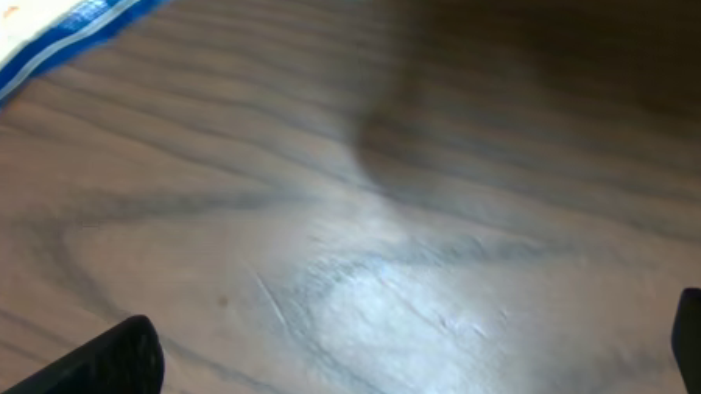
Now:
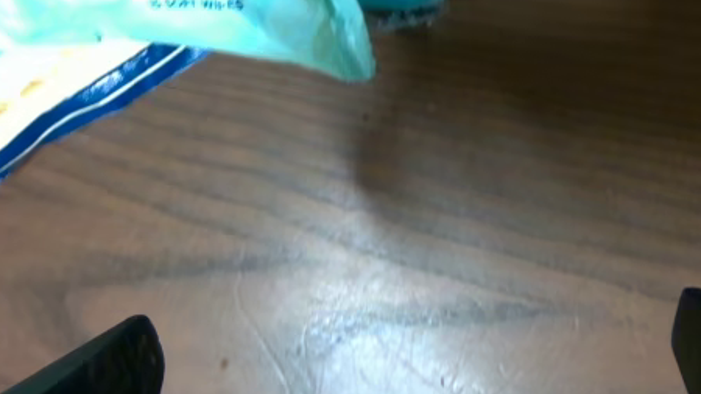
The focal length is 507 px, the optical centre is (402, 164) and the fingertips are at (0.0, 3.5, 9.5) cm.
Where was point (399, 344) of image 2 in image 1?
[399, 283]
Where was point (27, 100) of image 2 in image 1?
[3, 26]
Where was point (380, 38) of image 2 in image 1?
out of view
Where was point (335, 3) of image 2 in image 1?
out of view
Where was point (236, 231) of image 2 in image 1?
[231, 168]
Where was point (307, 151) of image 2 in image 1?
[302, 84]
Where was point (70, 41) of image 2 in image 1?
out of view
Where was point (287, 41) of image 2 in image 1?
out of view
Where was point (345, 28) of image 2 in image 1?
out of view
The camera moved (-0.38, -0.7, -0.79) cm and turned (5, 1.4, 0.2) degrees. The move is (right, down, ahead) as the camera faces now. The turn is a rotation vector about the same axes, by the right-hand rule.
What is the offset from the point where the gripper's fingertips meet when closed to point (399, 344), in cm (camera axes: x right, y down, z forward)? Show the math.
Same point in image 1: (399, 283)
Lens distortion: small
Corrected for the turn = (399, 283) rotated by (-5, -1.4, -0.2) degrees = (387, 331)
Disparity in y = 331 - 344 = -13 px
Pixels from centre = 331 - 164 = 167 px
Depth = (focal length · move down - pixels from centre · move ahead) / disparity = (507 · (-0.7) - 167 · (-0.79)) / (-13) = (-354.9 - (-131.93)) / (-13) = -222.97 / (-13) = 17.2 cm
Right of the camera = (x - centre x) · depth / focal length = (399 - 402) · 17.2 / 507 = -0.1 cm
Down from the camera = (y - centre y) · depth / focal length = (344 - 164) · 17.2 / 507 = 6.1 cm
Offset = (right, down, depth) - fingertips = (-0.1, 6.1, 17.2) - (0.0, 3.5, 9.5) = (-0.1, 2.6, 7.7) cm
Between the fingers? no
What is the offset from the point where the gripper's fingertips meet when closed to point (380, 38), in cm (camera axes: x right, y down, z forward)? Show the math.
Same point in image 1: out of view, so can't triangulate
Depth by eye ≈ 15.7 cm
Right of the camera = (x - centre x) · depth / focal length = (380 - 402) · 15.7 / 507 = -0.7 cm
Down from the camera = (y - centre y) · depth / focal length = (38 - 164) · 15.7 / 507 = -3.9 cm
Offset = (right, down, depth) - fingertips = (-0.7, -3.9, 15.7) - (0.0, 3.5, 9.5) = (-0.7, -7.4, 6.2) cm
Between the fingers? no
